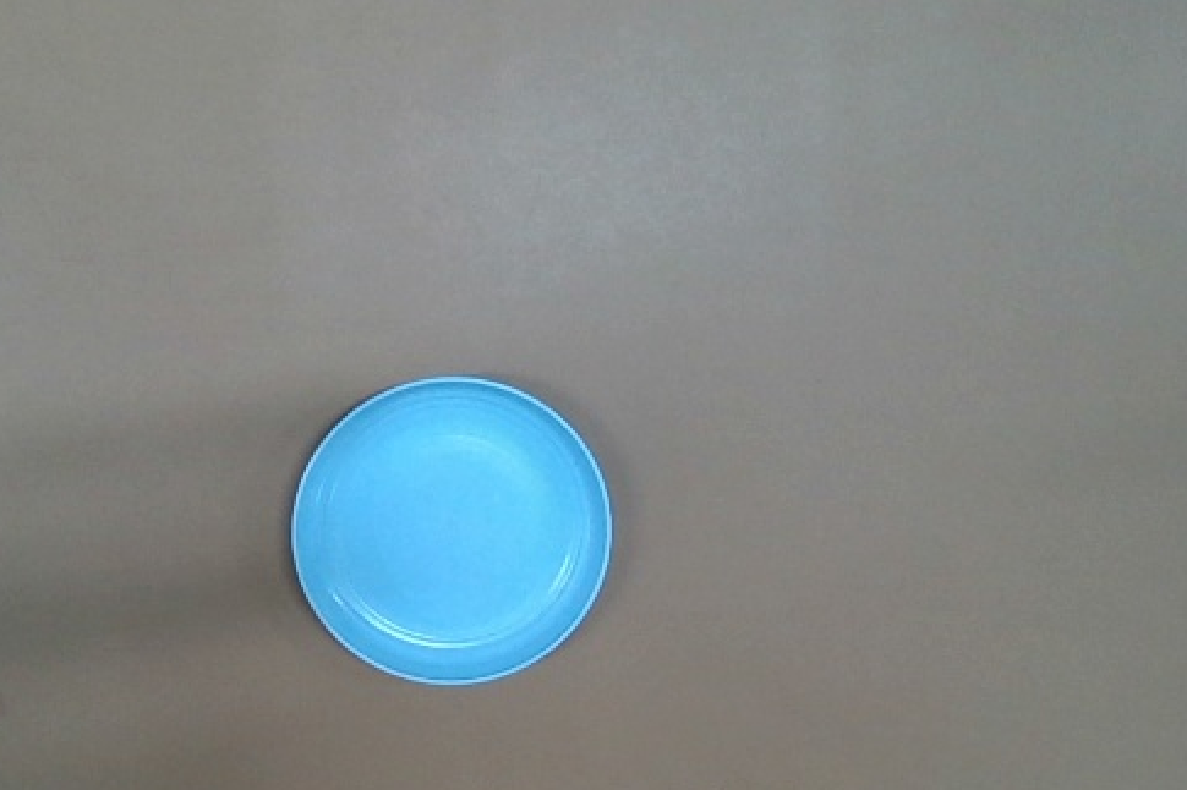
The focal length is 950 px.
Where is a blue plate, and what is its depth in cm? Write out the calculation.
Pixel: (453, 527)
Opposite edges: (292, 531), (613, 531)
Size in the image = 613 - 292 = 321 px
Physical size ≈ 19.9 cm
Distance = focal length * physical size / size in the image = 950 * 19.9 / 321 = 58.9 cm
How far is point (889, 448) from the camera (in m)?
0.606
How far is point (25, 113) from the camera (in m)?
0.553
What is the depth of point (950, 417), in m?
0.603
